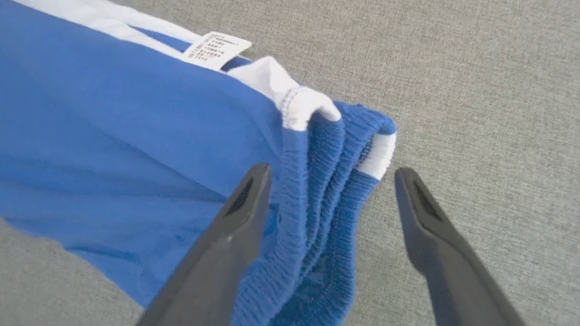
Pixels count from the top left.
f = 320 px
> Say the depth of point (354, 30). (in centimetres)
Approximately 16.4 centimeters.
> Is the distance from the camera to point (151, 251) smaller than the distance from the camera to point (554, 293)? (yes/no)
no
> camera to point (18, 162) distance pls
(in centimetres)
Close to 17.1 centimeters.
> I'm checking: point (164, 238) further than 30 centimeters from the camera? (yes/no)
no
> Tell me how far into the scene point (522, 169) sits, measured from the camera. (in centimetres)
It's roughly 13.7 centimeters from the lens.
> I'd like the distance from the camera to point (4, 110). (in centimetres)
The depth is 17.5 centimeters.
